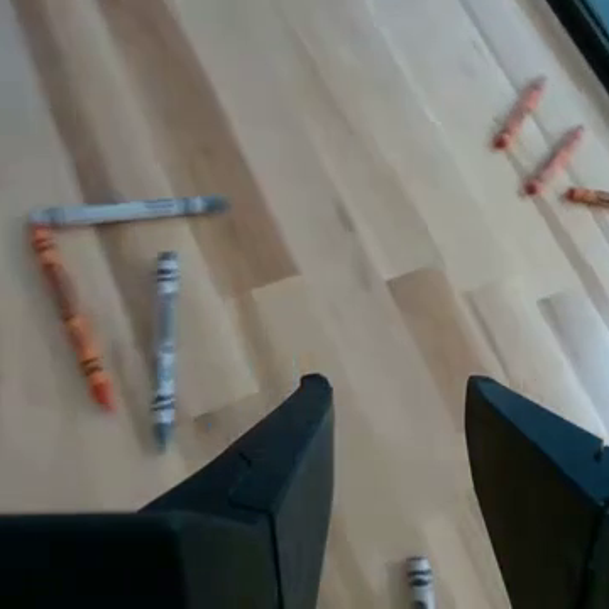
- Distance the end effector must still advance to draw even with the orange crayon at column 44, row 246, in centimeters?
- 14.1 cm or so.
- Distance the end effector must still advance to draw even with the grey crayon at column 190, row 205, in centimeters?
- 18.4 cm or so.
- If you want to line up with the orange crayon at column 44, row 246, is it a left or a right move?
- For the orange crayon at column 44, row 246, it's left.
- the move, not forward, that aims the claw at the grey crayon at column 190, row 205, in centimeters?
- Shift 9.6 cm to the left and 0.5 cm up.
